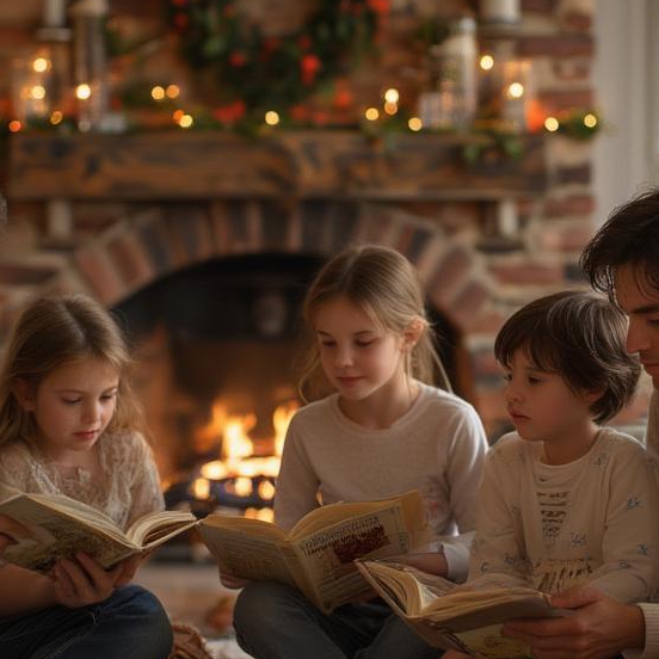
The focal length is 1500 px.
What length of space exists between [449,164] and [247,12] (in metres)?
0.77

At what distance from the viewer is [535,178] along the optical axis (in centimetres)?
435

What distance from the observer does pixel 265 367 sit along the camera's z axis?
475 centimetres

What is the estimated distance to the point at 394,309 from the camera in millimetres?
2478

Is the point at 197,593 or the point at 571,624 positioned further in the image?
the point at 197,593

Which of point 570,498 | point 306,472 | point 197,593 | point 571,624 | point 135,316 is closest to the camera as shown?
point 571,624

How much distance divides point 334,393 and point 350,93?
1.93 m

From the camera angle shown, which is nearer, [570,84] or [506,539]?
[506,539]

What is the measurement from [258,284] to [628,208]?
108 inches

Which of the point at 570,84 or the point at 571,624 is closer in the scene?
the point at 571,624

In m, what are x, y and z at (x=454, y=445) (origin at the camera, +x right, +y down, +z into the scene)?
(0.21, 0.19, 2.50)

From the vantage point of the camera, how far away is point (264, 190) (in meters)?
4.32

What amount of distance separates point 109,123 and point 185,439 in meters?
1.04

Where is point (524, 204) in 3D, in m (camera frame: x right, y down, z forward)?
(0.58, -0.37, 4.47)

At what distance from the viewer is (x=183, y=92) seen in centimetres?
446

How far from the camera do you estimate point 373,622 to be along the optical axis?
7.96 ft

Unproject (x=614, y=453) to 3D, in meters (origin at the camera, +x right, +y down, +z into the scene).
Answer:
(0.40, 0.17, 2.12)

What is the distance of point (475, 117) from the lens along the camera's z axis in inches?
175

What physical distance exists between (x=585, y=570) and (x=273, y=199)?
2465 millimetres

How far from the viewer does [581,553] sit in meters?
2.11

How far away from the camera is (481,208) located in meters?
4.46

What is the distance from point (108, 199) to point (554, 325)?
8.01ft

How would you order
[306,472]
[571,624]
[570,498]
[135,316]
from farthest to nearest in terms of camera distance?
[135,316] > [306,472] > [570,498] > [571,624]
